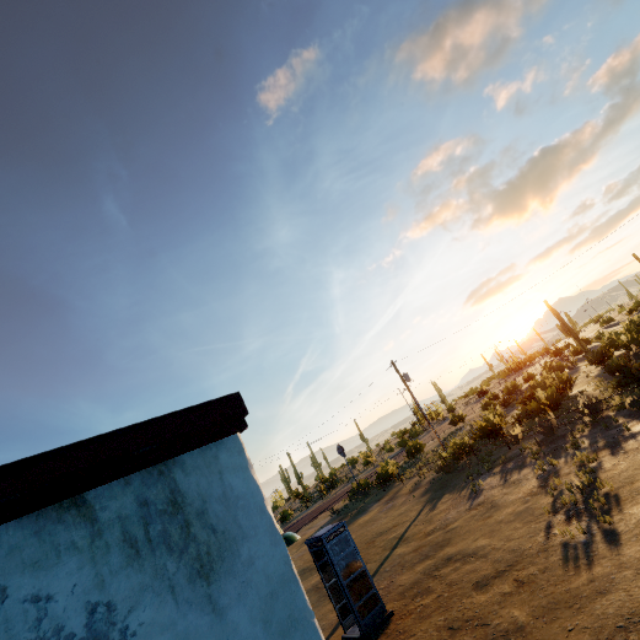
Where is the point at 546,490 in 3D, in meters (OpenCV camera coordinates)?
(8.16, 6.22, 14.98)

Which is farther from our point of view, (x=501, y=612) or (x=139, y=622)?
(x=501, y=612)

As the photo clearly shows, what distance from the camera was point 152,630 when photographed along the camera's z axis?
1.98 metres

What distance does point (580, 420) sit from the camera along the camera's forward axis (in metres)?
22.3

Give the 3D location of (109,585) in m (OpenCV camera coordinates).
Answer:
(-1.07, 1.34, 1.98)

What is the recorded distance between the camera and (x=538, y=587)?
9.32 meters

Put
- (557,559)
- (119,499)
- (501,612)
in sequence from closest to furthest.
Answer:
(119,499) < (501,612) < (557,559)

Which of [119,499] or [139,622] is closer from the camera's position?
[139,622]

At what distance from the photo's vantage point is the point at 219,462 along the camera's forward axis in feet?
8.53

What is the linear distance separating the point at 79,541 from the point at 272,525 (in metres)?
1.10

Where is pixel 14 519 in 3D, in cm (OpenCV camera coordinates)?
(-151, 98, 190)

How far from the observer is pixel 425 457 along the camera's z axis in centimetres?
3823

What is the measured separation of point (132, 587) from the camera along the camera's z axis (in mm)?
2025

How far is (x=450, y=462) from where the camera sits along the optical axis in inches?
1107

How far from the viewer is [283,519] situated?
159 feet

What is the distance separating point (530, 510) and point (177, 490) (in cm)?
1497

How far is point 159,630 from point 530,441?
84.4 ft

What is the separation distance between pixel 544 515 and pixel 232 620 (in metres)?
13.8

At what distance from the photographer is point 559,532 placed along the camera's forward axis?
1094 cm

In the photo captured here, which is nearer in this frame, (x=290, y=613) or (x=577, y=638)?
(x=290, y=613)

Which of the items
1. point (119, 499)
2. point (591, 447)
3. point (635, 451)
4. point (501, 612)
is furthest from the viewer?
point (591, 447)

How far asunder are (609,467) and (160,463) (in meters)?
16.4

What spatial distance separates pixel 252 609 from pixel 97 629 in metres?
0.79
